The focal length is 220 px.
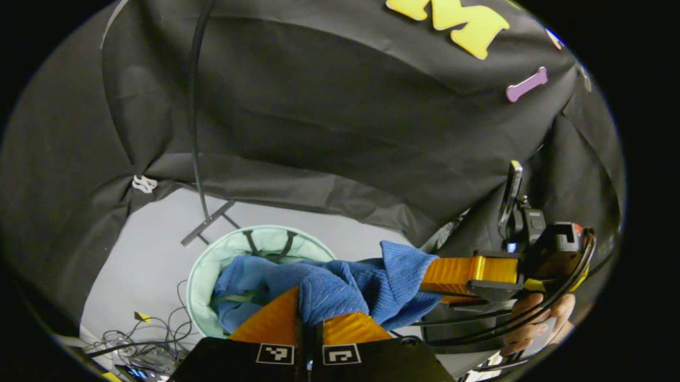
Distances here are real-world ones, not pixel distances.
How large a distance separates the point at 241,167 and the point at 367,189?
508 millimetres

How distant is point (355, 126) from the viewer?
58.0 centimetres

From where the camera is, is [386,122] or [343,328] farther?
[386,122]

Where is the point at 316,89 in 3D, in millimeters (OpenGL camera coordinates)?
(-50, 292, -477)

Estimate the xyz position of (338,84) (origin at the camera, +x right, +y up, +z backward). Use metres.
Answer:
(0.005, 0.301, -0.465)

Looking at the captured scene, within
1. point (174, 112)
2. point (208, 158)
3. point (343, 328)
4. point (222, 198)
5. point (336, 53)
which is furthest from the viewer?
point (222, 198)

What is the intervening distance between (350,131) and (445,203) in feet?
1.713

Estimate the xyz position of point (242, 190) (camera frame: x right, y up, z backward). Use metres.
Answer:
(-0.427, 0.007, -0.857)

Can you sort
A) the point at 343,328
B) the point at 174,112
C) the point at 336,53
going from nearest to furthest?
1. the point at 343,328
2. the point at 336,53
3. the point at 174,112

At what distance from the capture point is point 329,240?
0.840 m

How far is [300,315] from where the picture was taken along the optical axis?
0.099m

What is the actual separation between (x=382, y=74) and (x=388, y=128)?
188 mm

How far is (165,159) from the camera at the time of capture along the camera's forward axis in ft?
2.161

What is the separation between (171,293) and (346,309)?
2.800 feet

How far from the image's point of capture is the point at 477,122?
520 mm

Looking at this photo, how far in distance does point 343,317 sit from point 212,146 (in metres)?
0.754

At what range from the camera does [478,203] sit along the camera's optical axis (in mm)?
765

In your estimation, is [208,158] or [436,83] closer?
[436,83]

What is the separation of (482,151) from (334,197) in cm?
61.5

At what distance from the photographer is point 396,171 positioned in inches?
28.79

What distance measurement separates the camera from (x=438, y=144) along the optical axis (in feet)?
2.011

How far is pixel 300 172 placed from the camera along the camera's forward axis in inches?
30.58
